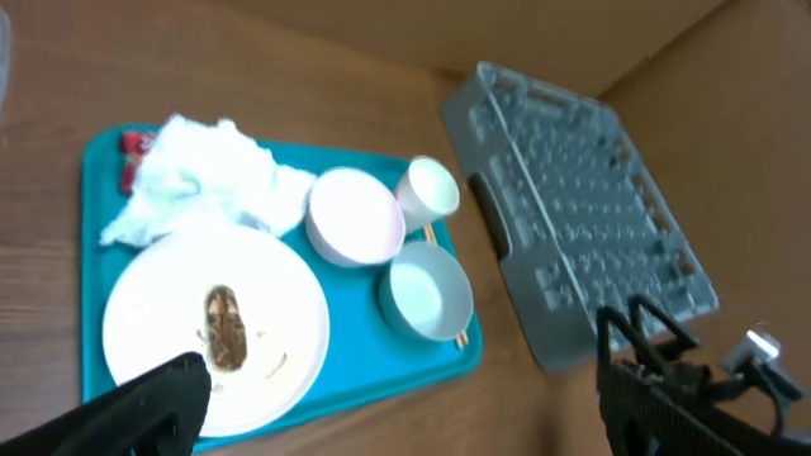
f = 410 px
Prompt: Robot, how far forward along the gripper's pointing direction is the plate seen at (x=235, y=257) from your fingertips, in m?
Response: 0.268 m.

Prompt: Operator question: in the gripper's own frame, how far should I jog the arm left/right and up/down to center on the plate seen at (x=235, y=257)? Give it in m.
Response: Left: 0.164 m, then down: 0.124 m.

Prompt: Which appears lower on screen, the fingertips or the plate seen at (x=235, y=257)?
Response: The fingertips.

